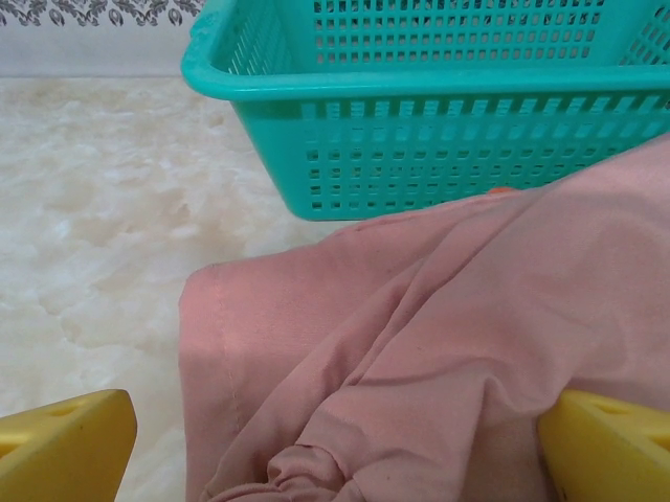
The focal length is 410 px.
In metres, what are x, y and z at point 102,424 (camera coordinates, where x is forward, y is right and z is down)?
(0.081, -0.046, 0.034)

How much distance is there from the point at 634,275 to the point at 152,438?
0.18m

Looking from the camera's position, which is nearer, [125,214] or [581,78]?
[581,78]

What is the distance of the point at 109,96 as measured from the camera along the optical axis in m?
0.38

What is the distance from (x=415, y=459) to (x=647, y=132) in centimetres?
18.6

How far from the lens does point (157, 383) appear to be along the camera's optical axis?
0.19 m

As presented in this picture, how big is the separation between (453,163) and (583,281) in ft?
0.38

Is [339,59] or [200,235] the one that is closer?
[200,235]

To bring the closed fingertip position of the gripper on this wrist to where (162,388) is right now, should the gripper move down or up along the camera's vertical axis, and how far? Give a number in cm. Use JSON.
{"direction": "down", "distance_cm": 2.5}

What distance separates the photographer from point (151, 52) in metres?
0.42

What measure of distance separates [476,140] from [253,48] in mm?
145

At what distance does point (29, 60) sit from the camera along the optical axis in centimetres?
43.3

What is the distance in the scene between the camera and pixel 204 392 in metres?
0.14

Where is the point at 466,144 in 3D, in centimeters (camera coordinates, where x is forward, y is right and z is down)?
(19.2, 6.1, -5.2)

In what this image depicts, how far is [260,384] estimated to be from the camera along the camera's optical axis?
13.7cm

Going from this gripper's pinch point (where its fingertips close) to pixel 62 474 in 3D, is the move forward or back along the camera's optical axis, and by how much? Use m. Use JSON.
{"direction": "back", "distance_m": 0.024}

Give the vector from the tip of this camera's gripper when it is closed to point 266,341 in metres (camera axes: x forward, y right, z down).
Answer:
(0.048, -0.024, -0.006)

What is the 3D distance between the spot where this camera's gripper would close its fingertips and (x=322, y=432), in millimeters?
10

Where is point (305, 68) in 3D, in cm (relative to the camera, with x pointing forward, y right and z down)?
(36.4, -2.7, -16.6)

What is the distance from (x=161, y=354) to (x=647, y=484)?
0.618ft

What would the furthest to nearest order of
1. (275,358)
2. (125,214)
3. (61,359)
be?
(125,214)
(61,359)
(275,358)

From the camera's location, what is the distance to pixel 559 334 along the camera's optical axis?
94 mm

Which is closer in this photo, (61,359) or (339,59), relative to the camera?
(61,359)

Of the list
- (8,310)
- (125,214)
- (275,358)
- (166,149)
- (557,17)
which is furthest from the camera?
(557,17)

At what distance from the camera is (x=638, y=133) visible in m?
0.18

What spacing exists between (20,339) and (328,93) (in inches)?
7.57

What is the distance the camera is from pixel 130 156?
0.31m
